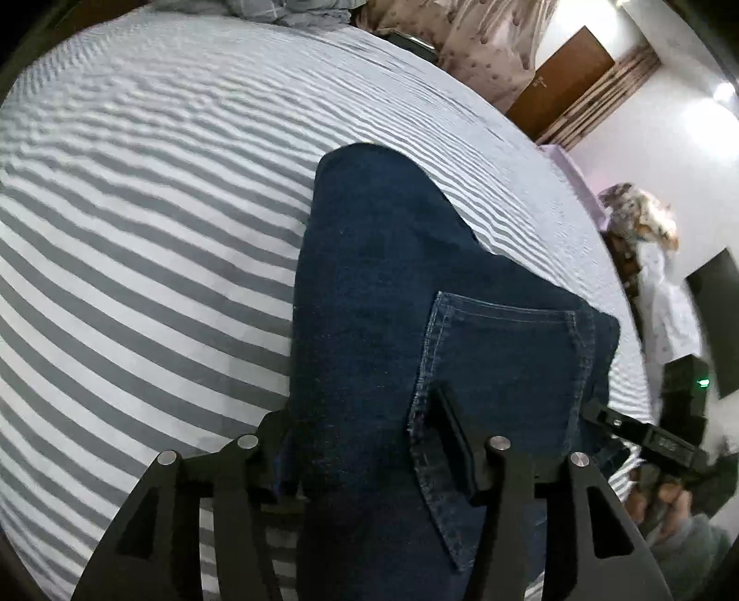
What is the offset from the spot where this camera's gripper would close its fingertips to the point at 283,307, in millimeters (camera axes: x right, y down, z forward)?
(-43, -37, 8)

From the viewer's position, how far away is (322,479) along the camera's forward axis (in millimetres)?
87

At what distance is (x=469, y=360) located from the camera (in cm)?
13.4

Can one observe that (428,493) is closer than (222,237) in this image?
Yes

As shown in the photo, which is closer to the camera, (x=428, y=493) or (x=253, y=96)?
(x=428, y=493)

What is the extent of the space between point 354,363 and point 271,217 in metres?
0.105

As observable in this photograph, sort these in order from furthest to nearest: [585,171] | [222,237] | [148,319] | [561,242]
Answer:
[585,171] → [561,242] → [222,237] → [148,319]

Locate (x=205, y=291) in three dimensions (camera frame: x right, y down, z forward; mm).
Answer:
(-80, -10, 121)

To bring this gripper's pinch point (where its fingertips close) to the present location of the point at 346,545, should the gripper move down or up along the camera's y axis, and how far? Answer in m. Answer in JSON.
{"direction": "down", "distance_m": 0.050}

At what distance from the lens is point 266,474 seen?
6.6 centimetres

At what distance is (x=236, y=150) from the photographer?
0.161 metres

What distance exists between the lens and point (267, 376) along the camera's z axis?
0.399 ft

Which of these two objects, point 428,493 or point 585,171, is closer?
point 428,493

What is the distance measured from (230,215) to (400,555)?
18.5cm

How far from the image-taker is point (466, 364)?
13.2 cm

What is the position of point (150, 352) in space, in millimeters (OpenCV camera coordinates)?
(-97, 18, 98)

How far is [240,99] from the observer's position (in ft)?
0.612

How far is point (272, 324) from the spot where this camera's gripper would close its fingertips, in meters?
0.055

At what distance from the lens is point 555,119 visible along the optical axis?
7.625ft

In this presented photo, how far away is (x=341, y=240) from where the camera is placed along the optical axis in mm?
125

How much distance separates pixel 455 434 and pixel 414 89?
58.5 cm

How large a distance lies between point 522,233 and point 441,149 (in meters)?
0.152

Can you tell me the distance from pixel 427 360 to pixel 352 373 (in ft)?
0.116

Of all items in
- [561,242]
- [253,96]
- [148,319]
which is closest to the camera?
[148,319]

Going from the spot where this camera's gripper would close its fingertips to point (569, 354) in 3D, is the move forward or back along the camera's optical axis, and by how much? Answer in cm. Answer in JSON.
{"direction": "forward", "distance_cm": 3.2}

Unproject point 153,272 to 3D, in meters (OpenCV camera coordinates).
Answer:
(-0.107, -0.020, 0.110)

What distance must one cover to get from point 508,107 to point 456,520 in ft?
12.090
